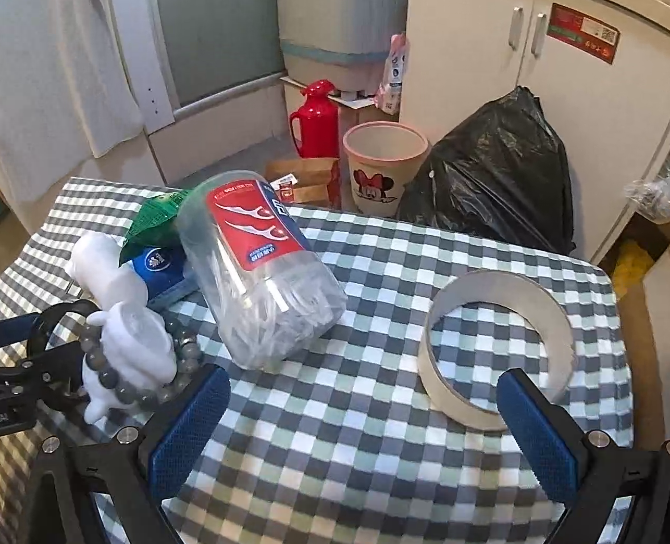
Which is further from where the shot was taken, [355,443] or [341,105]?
[341,105]

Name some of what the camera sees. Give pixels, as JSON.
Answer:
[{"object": "white tape ring", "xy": [495, 342]}]

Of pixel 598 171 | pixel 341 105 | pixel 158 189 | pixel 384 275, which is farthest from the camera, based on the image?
pixel 341 105

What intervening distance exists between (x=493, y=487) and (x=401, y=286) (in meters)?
0.13

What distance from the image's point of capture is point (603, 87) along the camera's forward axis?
366mm

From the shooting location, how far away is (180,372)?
155 mm

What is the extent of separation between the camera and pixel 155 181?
3.630 ft

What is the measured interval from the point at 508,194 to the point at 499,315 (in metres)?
0.49

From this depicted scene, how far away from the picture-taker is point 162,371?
0.14 m

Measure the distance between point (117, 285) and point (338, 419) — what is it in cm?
14.1

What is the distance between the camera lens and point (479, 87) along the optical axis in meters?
0.61

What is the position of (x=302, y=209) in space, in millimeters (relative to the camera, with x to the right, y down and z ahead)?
(-25, -48, 241)

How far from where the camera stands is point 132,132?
890mm

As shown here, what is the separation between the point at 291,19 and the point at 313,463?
4.027 ft

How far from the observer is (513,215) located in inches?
22.16

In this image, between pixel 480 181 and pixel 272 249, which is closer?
pixel 272 249

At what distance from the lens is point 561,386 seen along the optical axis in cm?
12.8

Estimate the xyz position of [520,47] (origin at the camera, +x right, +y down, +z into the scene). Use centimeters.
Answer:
(37.2, -47.5, 46.4)
